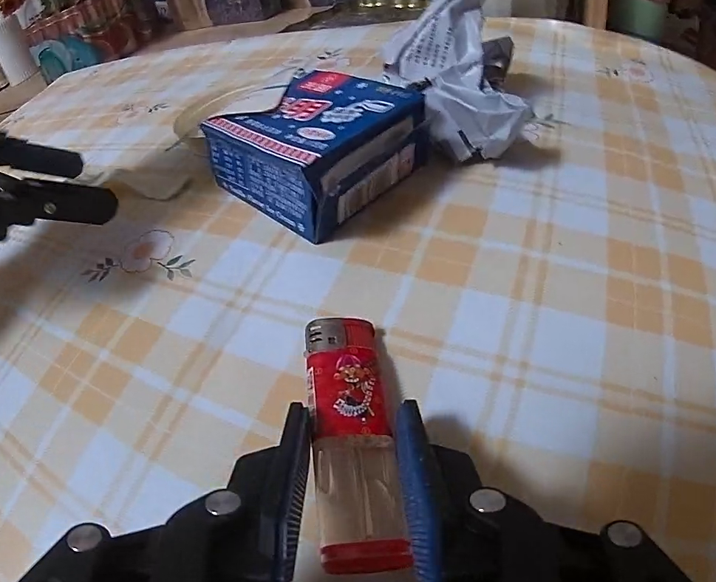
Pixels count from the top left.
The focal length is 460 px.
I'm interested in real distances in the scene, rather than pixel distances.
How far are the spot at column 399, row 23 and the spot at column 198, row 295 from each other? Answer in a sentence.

The Euclidean distance from the spot at column 399, row 23 to the spot at column 198, row 295 measures 37.4 cm.

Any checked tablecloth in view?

yep

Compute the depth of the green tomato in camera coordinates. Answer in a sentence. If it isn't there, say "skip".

skip

